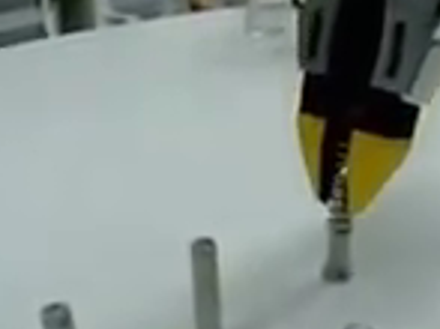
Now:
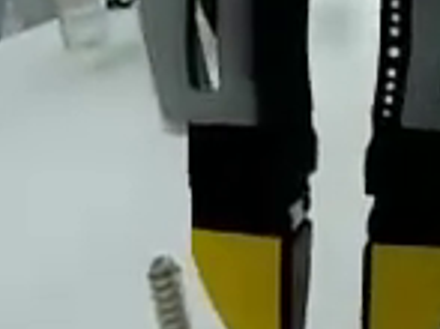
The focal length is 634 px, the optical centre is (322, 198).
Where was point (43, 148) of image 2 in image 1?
[224, 105]
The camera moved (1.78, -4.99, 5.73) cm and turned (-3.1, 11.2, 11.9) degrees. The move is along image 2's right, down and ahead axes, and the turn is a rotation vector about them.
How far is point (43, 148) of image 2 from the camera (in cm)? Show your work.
Same point in image 1: (224, 105)
Lens distortion: too large to triangulate
Depth ≈ 57.6 cm
